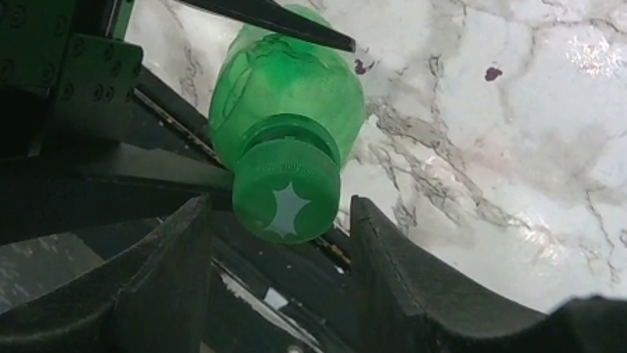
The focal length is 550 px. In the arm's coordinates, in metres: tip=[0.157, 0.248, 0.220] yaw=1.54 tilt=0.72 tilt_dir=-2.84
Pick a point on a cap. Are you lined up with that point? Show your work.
Cap: at (286, 196)
Where the gripper would land if lowered straight down: (279, 209)
Error right in the picture ~ 0.002 m
Error up in the picture ~ 0.004 m
Picture right, in the arm's axes = (cos(yaw), sin(yaw)) = (cos(1.54), sin(1.54)) = (0.031, 1.000)
Picture up, in the arm's axes = (-sin(yaw), cos(yaw)) = (-1.000, 0.031)
Move = error right * picture right + error up * picture up = 0.002 * (0.031, 1.000) + 0.004 * (-1.000, 0.031) = (-0.004, 0.002) m
Target = tip + move = (0.157, 0.248) + (-0.004, 0.002) = (0.153, 0.250) m
Distance to move = sqrt((-0.004)**2 + 0.002**2) = 0.004 m
Lined up (within 0.02 m)? 0.004 < 0.02, so yes
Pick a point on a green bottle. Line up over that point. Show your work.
Green bottle: at (289, 104)
Where the gripper would land if lowered straight down: (279, 209)
Error right in the picture ~ -0.008 m
Error up in the picture ~ 0.024 m
Picture right, in the arm's axes = (cos(yaw), sin(yaw)) = (cos(1.54), sin(1.54)) = (0.031, 1.000)
Picture up, in the arm's axes = (-sin(yaw), cos(yaw)) = (-1.000, 0.031)
Move = error right * picture right + error up * picture up = -0.008 * (0.031, 1.000) + 0.024 * (-1.000, 0.031) = (-0.024, -0.007) m
Target = tip + move = (0.157, 0.248) + (-0.024, -0.007) = (0.133, 0.241) m
Distance to move = sqrt((-0.024)**2 + (-0.007)**2) = 0.025 m
Lined up before moving (within 0.02 m)? 0.025 >= 0.02, so no
